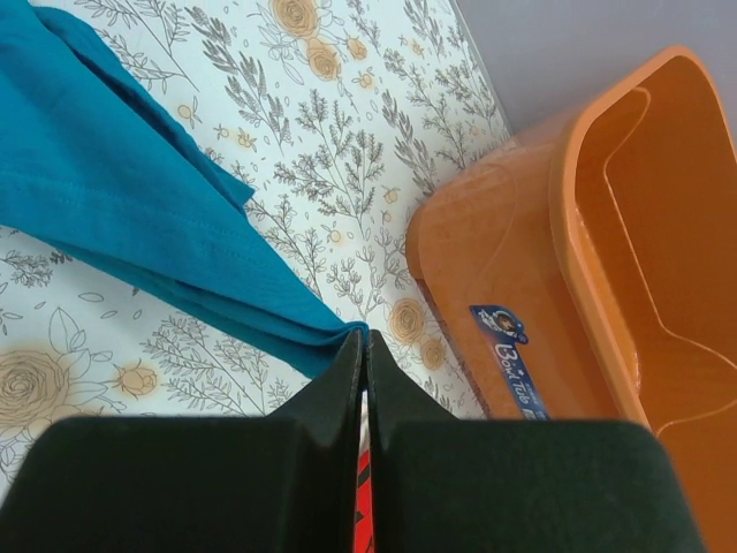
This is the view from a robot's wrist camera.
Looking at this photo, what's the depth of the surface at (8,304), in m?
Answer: 0.236
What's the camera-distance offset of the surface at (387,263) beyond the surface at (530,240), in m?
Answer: 0.110
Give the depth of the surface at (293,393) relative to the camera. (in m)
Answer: 0.323
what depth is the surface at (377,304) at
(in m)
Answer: 0.370
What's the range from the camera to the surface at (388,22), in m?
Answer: 0.399
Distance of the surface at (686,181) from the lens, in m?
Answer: 0.423
